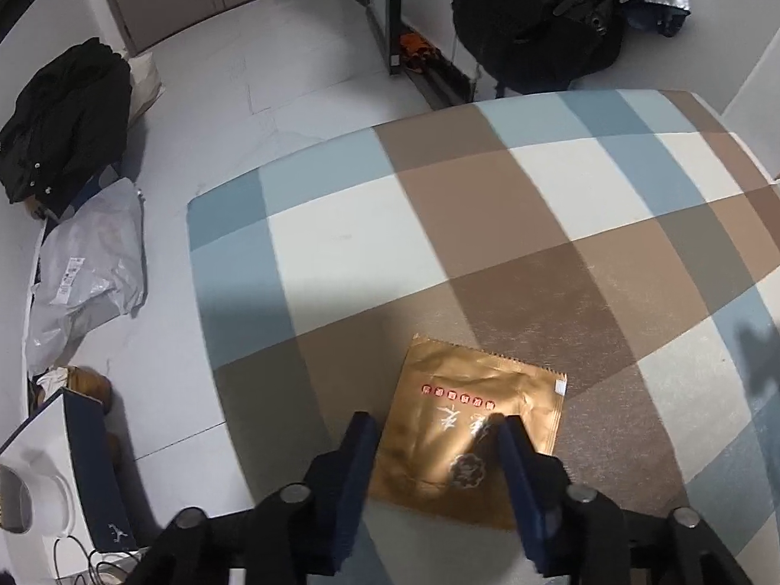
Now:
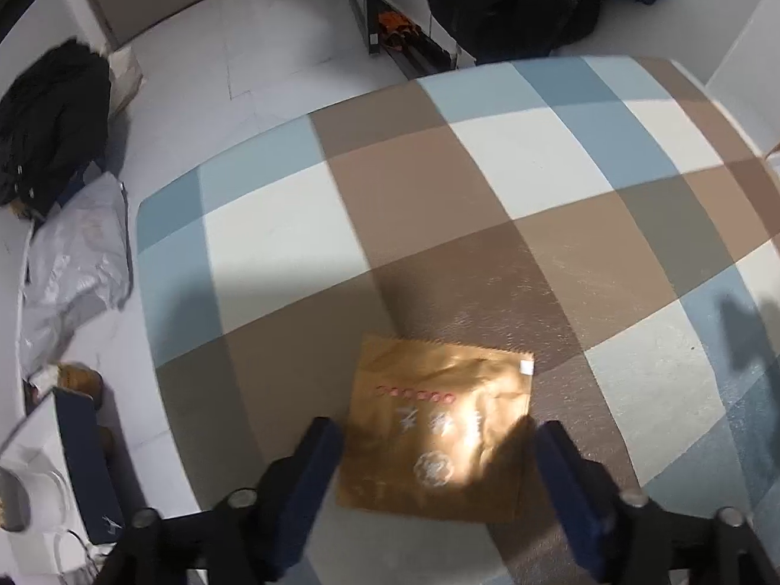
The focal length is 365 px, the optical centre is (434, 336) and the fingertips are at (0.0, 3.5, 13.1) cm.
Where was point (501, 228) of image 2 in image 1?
[563, 248]
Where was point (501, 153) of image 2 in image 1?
[557, 179]
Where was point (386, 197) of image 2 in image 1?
[457, 213]
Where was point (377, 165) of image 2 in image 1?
[446, 182]
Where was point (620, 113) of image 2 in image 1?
[653, 144]
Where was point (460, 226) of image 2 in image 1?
[526, 244]
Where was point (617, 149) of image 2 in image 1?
[653, 179]
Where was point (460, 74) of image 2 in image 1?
[513, 102]
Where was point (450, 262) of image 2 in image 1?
[520, 277]
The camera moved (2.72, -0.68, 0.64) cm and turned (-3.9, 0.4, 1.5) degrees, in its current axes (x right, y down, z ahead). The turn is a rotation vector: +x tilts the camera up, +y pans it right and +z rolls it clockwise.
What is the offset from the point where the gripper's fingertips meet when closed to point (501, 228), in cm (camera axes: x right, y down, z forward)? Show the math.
Same point in image 1: (563, 248)
Lens distortion: too large to triangulate
Depth ≈ 14.3 cm
Right of the camera ≈ 2.8 cm
Down from the camera ≈ -4.4 cm
From the fingertips = (right, down, depth) − fingertips = (2.8, -4.4, 14.3) − (0.0, 3.5, 13.1) = (2.8, -7.9, 1.2) cm
Is that point where the fingertips would close? no
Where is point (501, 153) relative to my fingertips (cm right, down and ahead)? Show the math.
Same point in image 1: (557, 179)
Lens distortion: too large to triangulate
Depth ≈ 15.3 cm
Right of the camera ≈ 3.2 cm
Down from the camera ≈ -8.5 cm
From the fingertips = (right, down, depth) − fingertips = (3.2, -8.5, 15.3) − (0.0, 3.5, 13.1) = (3.2, -12.0, 2.2) cm
Is that point where the fingertips would close? no
